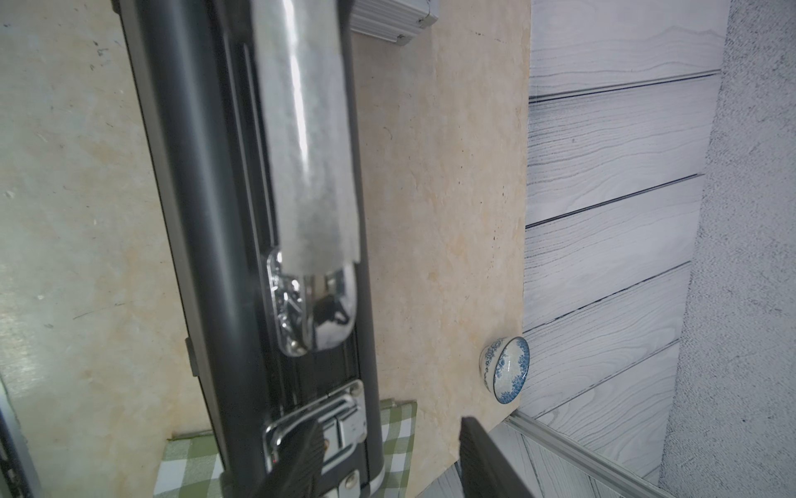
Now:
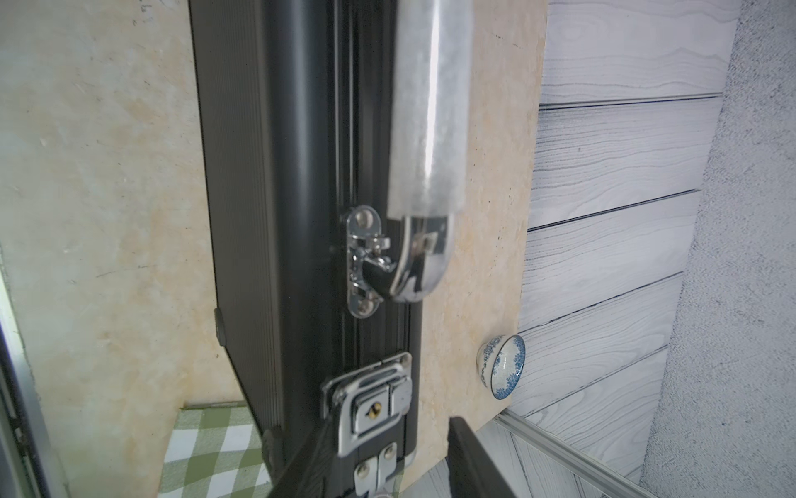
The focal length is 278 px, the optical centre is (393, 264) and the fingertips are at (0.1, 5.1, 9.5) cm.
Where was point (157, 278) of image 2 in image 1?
[135, 314]
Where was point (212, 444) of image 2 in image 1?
[201, 472]
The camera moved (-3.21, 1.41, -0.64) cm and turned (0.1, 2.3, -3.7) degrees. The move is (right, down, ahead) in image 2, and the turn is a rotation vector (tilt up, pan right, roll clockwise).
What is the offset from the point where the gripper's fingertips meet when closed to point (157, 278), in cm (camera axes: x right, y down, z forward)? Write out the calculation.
Same point in image 1: (135, 314)
Lens distortion: small
Corrected for the turn = (135, 314) rotated by (-0.1, -2.3, 3.7) degrees = (110, 299)
Shift in x = 110 - 157 = -47 px
Pixels from centre = 110 - 393 = -283 px
Depth = (focal length * move right - pixels from centre * move ahead) / shift = (278 * (-3.21) - (-283) * (-0.64)) / (-47) = (-892.38 - 181.12) / (-47) = -1073.5 / (-47) = 22.8 cm
Right of the camera ≈ -19.4 cm
Down from the camera ≈ 1.0 cm
From the fingertips = (right, down, depth) - fingertips = (-19.4, 1.0, 22.8) - (0.1, 5.1, 9.5) = (-19.5, -4.1, 13.3) cm
Between the fingers? no
